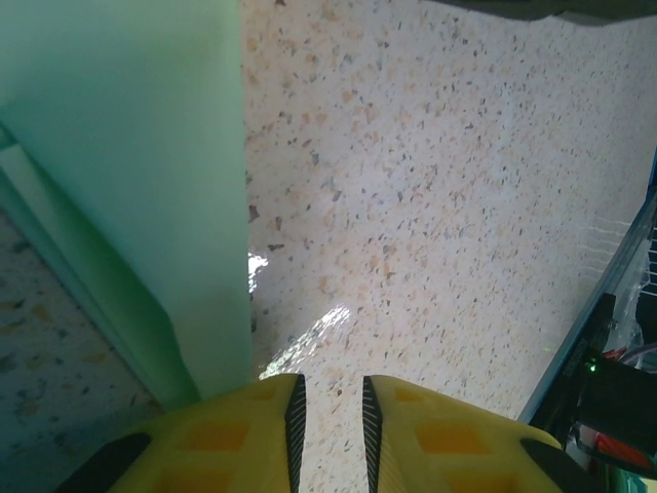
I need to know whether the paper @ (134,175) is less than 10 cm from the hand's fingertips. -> Yes
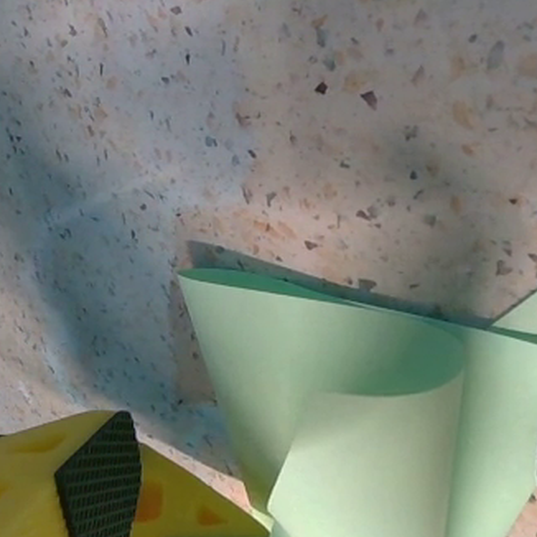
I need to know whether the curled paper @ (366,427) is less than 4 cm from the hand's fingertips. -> Yes
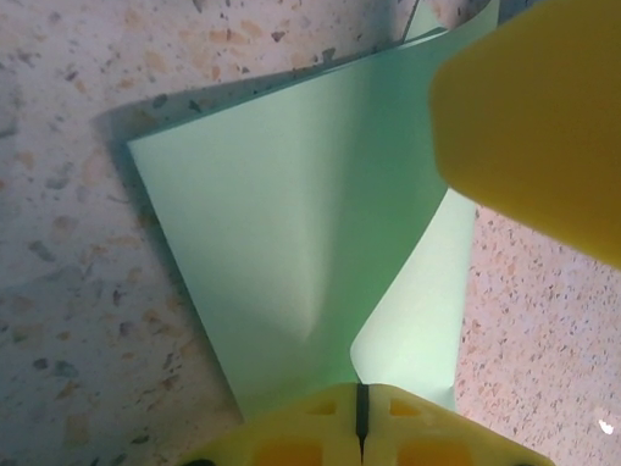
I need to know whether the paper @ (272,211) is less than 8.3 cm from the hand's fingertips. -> Yes
